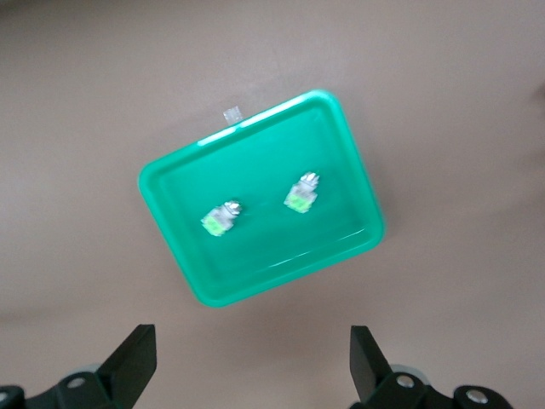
1. How much must you move, and which ways, to put your fingers on the green tray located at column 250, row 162?
a. left: 1.2 inches / up: 4.1 inches / forward: 14.8 inches
b. right: 1.2 inches / up: 4.1 inches / forward: 14.8 inches
c. left: 1.2 inches / down: 4.1 inches / forward: 14.8 inches
d. right: 1.2 inches / down: 4.1 inches / forward: 14.8 inches
a.
